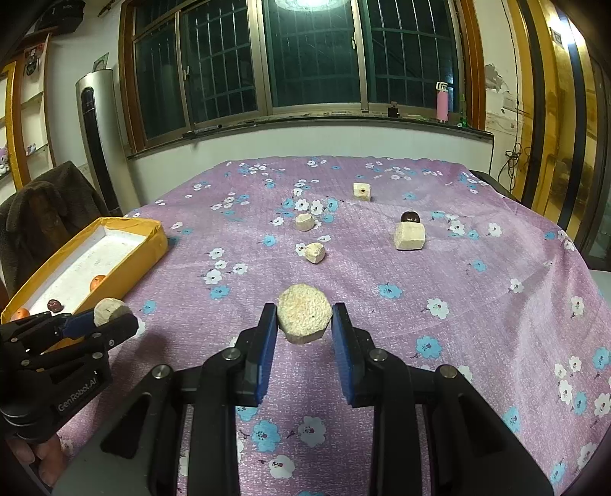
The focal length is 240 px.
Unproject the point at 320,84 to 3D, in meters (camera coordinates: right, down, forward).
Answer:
(0.112, -1.030, 1.176)

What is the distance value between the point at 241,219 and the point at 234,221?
0.016 metres

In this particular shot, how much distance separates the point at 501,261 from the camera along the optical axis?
0.714ft

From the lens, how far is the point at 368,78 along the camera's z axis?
1045mm

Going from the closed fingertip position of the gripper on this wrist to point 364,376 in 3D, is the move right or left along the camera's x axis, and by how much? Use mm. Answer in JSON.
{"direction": "right", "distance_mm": 19}

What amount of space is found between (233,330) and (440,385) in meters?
0.171

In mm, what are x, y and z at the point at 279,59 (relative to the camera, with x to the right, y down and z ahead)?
(-147, -1223, 1118)

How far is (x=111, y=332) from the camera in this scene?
116 millimetres

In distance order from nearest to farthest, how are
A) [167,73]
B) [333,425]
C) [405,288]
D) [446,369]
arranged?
1. [446,369]
2. [333,425]
3. [405,288]
4. [167,73]

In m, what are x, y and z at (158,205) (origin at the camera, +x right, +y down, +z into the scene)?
(-0.341, -0.110, 0.474)

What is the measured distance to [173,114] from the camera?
1.458 meters

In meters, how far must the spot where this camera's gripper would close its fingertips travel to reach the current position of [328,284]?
0.103

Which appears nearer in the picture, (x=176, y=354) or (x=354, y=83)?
(x=176, y=354)

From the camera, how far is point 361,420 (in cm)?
11.8

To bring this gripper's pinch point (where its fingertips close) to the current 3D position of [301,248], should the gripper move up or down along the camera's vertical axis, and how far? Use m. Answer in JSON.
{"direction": "up", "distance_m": 0.040}

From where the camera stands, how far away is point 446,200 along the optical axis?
35.1 cm

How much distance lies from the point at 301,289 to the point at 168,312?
0.170 metres

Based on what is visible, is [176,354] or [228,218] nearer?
[176,354]

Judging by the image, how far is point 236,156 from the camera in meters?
1.413

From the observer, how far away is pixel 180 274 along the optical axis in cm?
26.3

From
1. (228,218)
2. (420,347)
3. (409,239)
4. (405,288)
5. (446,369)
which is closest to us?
(446,369)

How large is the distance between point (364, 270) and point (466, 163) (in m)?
1.307

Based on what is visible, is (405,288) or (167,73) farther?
(167,73)

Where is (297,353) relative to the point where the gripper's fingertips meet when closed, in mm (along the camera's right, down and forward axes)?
(-5, 42, 39)

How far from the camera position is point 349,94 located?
1154 mm

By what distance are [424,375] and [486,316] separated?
0.165m

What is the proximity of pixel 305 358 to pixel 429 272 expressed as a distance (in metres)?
0.160
